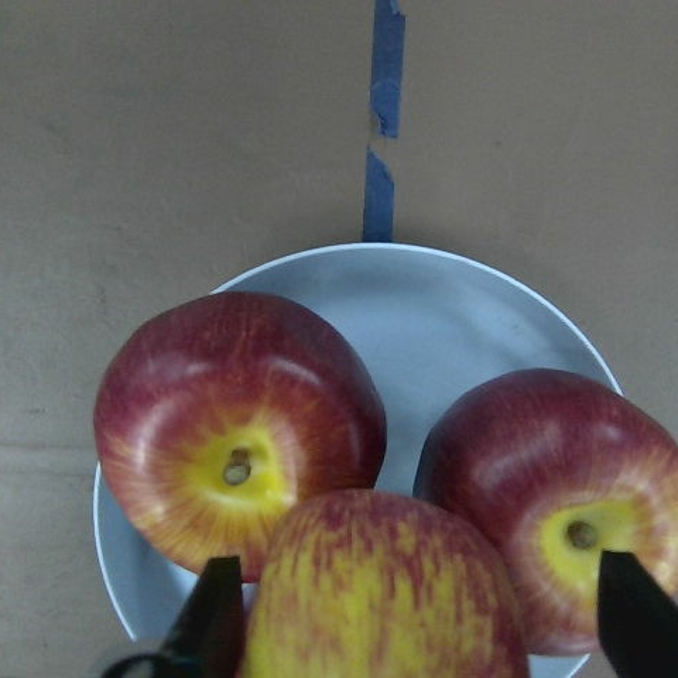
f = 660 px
Relative to my fingertips, how far to the side is the plate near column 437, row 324? A rough figure will do. -> Right: 10 millimeters
remaining end effector advance to the plate? A rough figure will do. -> 65 millimeters
